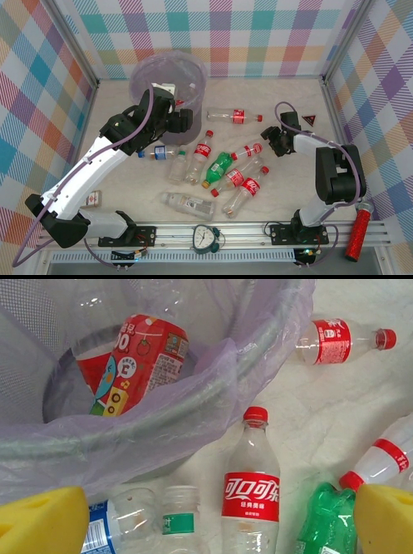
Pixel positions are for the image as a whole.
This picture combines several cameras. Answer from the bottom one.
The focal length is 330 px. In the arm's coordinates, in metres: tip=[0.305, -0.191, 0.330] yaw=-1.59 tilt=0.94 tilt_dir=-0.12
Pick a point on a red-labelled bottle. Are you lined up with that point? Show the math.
Red-labelled bottle: pixel (252, 499)
Going straight down, the gripper lands at: (183, 534)
Error right in the picture: about 0.067 m
Error up in the picture: about 0.032 m
Picture right, in the arm's axes = (cos(yaw), sin(yaw)) = (cos(-1.59), sin(-1.59)) = (-0.019, -1.000)
Picture up, in the arm's axes = (-sin(yaw), cos(yaw)) = (1.000, -0.019)
Move = error right * picture right + error up * picture up = 0.067 * (-0.019, -1.000) + 0.032 * (1.000, -0.019) = (0.031, -0.068) m
New position = tip + move = (0.305, -0.191) + (0.031, -0.068) = (0.336, -0.259) m
Distance to move = sqrt(0.031^2 + (-0.068)^2) = 0.075 m
Lined up (within 0.02 m)? 0.075 >= 0.02, so no
